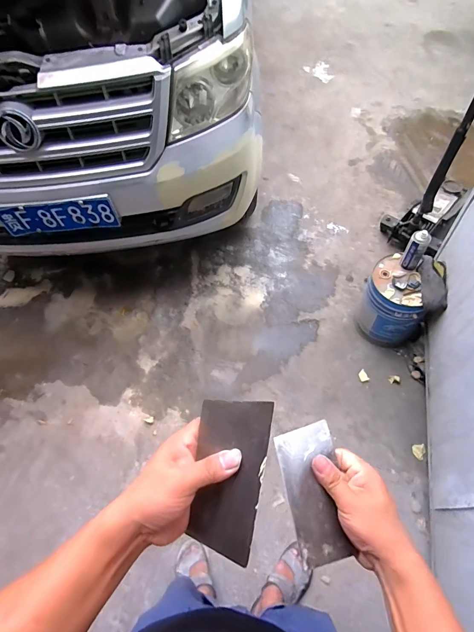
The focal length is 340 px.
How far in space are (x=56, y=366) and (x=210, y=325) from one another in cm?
82.1

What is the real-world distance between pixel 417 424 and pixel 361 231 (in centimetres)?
121.5

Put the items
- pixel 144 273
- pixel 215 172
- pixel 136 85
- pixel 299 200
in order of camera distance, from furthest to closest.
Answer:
pixel 299 200 > pixel 144 273 > pixel 215 172 > pixel 136 85

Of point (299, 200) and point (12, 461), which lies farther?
point (299, 200)

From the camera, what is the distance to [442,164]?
4.742ft

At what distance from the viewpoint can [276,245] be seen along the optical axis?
2065 millimetres

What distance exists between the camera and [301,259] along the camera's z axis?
1999mm

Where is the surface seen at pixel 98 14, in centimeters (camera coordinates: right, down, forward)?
(-48.4, -105.4, 119.6)

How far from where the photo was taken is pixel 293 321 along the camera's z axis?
179.8cm

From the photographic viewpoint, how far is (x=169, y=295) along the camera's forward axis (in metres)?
1.934

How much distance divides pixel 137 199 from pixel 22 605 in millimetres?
1308

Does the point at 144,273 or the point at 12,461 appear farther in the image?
the point at 144,273

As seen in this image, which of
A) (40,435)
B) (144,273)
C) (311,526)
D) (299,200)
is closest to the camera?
(311,526)

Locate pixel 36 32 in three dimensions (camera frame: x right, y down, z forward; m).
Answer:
(-0.712, -1.010, 1.216)

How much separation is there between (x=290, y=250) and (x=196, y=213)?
73.5cm

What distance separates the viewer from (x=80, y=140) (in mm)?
1203

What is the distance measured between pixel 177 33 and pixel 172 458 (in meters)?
1.285

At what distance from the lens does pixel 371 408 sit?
1545 millimetres

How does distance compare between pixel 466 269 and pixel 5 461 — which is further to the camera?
pixel 5 461

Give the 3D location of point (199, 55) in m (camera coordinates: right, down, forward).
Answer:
(-0.120, -0.829, 1.088)

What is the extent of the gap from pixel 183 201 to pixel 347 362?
1048mm

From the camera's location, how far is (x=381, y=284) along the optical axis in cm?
142.6

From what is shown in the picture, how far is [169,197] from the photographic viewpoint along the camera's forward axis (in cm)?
139.4
